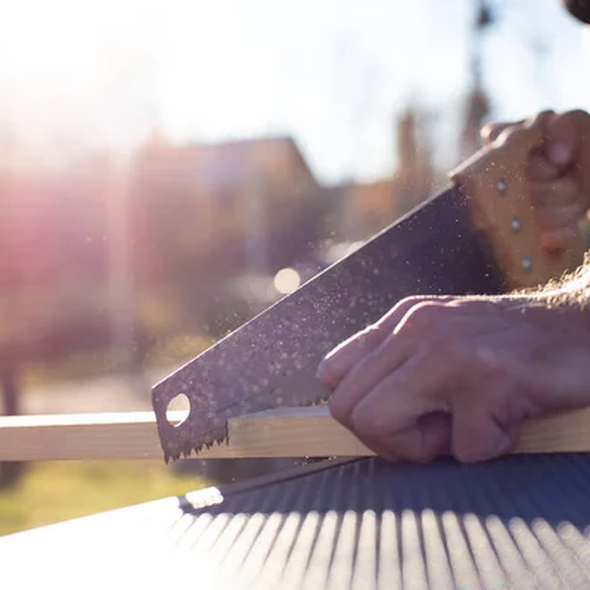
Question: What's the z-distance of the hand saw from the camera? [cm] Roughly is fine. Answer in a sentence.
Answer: The distance from the camera to the hand saw comes out to 106 cm.

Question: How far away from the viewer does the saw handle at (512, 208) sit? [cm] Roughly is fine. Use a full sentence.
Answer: In camera coordinates, the saw handle at (512, 208) has a depth of 116 cm.

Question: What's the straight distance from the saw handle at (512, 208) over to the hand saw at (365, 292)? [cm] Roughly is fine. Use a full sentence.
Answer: The hand saw at (365, 292) lies at a distance from the saw handle at (512, 208) of about 17 cm.

